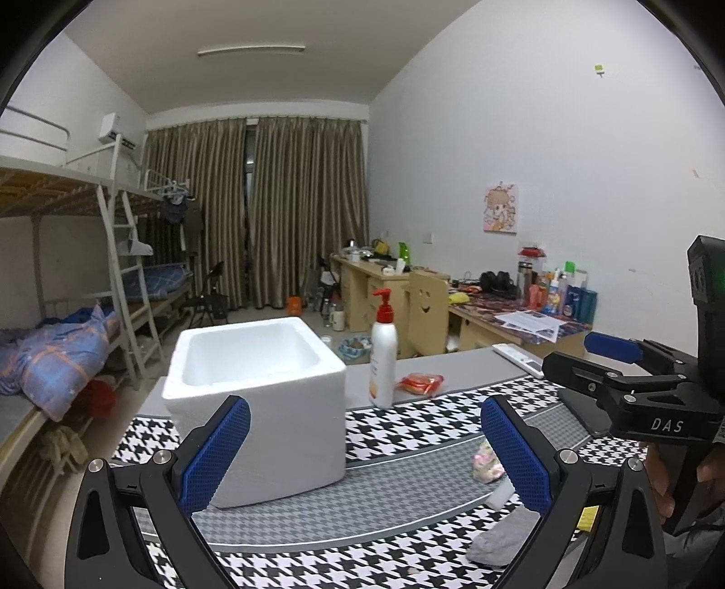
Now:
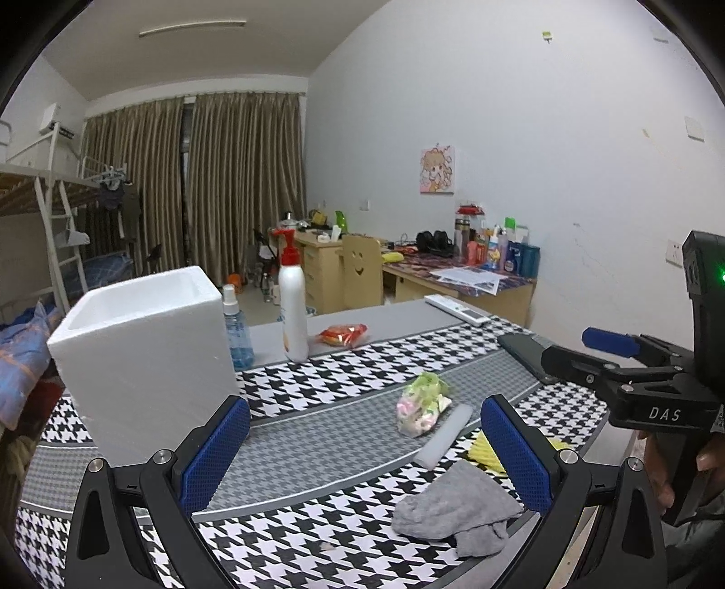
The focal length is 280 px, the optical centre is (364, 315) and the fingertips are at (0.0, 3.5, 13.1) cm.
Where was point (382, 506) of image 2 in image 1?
[459, 540]
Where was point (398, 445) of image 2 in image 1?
[473, 489]
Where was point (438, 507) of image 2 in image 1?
[505, 541]
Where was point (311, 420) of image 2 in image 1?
[399, 464]
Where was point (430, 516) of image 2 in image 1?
[499, 548]
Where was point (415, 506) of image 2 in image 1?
[488, 540]
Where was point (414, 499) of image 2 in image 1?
[487, 535]
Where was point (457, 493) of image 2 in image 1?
[520, 531]
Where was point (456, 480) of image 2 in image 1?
[519, 521]
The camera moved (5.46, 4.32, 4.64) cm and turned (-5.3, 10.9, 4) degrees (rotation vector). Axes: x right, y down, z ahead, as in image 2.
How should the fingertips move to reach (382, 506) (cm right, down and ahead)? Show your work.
Match in image 1: (459, 540)
Lens distortion: too large to triangulate
Depth by eye ≈ 19.8 cm
Right of the camera ≈ 1.5 cm
Down from the camera ≈ 16.3 cm
From the fingertips = (right, down, depth) − fingertips = (1.5, 16.3, 19.8) − (0.0, 3.5, 13.1) = (1.5, 12.8, 6.7) cm
Would the fingertips close on that exact spot? no
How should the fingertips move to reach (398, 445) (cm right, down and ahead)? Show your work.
Match in image 1: (473, 489)
Lens distortion: too large to triangulate
Depth by eye ≈ 27.0 cm
Right of the camera ≈ 3.6 cm
Down from the camera ≈ 13.6 cm
From the fingertips = (right, down, depth) − fingertips = (3.6, 13.6, 27.0) − (0.0, 3.5, 13.1) = (3.6, 10.1, 13.9) cm
Would the fingertips close on that exact spot? no
